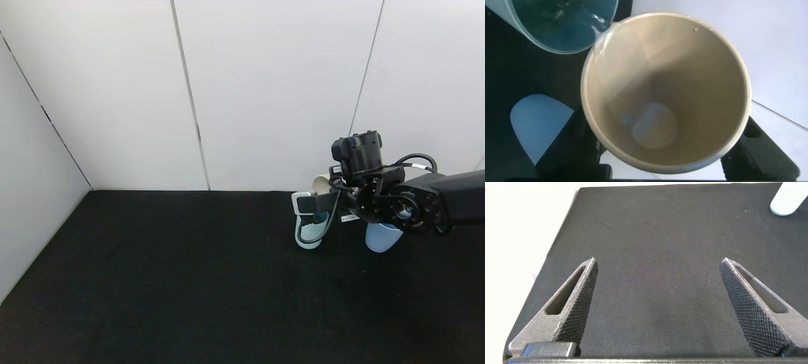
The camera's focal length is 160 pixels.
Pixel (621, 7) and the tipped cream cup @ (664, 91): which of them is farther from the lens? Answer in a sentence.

Pixel (621, 7) is further away.

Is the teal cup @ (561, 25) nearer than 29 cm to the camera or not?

yes

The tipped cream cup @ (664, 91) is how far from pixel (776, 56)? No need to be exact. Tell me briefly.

Approximately 21 cm.

